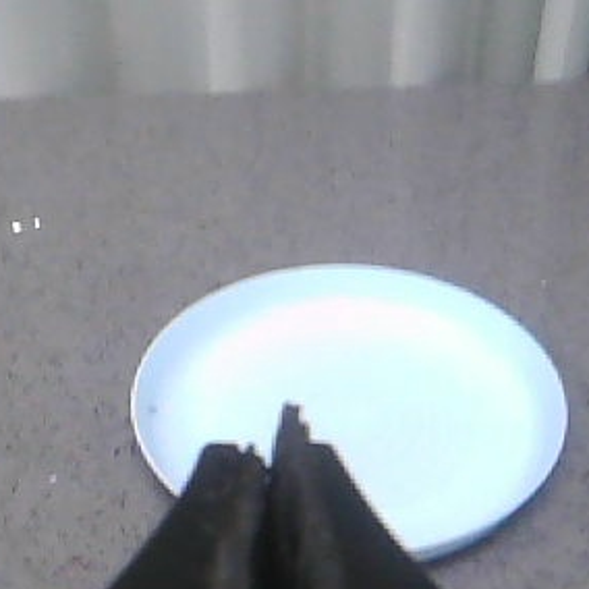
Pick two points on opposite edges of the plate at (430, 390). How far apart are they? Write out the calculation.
Actual span: about 18.4 cm
Edges: (150, 344), (559, 452)
Span in the image = sqrt((559 - 150)^2 + (452 - 344)^2) = 423 px
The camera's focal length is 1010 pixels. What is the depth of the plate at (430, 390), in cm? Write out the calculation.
Depth = focal length * actual span / span in the image = 1010 * 18.4 / 423 = 43.9 cm
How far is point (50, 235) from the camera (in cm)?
57.8
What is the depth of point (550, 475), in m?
0.421
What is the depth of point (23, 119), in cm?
69.9
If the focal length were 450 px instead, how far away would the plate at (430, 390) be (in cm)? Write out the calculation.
Depth = focal length * actual span / span in the image = 450 * 18.4 / 423 = 19.6 cm
